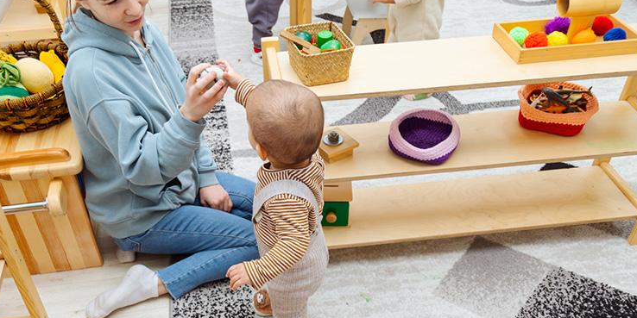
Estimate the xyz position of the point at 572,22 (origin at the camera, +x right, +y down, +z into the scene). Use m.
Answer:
(0.66, -0.36, 1.60)

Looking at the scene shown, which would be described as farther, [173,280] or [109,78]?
[173,280]

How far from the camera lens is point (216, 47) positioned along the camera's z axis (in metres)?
2.91

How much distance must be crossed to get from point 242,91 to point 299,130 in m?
0.28

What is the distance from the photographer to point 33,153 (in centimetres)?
147

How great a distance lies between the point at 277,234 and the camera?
3.96 ft

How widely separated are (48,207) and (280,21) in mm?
2027

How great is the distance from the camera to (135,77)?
140cm

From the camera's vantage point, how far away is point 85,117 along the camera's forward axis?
1363 millimetres

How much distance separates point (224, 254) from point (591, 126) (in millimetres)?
1163

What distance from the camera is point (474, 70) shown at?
1.50 metres

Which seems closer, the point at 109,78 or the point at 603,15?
the point at 109,78

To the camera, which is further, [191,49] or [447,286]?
[191,49]

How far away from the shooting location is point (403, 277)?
1.78m

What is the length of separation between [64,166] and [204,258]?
46 centimetres

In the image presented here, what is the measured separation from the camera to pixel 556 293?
5.75ft

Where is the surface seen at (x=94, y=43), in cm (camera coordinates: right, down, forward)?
(-52, -27, 132)

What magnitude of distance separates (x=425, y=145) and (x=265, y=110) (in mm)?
752

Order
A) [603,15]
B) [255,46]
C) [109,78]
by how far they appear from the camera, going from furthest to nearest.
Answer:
1. [255,46]
2. [603,15]
3. [109,78]

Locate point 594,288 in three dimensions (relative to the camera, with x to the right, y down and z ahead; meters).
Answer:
(0.80, 0.38, 1.77)

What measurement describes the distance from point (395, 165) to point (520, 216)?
50cm

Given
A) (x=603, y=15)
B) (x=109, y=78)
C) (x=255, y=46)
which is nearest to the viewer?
(x=109, y=78)

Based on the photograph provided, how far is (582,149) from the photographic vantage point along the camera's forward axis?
5.71 feet
